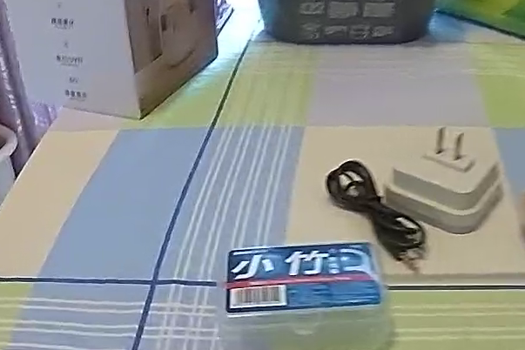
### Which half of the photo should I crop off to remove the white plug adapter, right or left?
Right.

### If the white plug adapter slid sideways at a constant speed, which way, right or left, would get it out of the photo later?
Left.

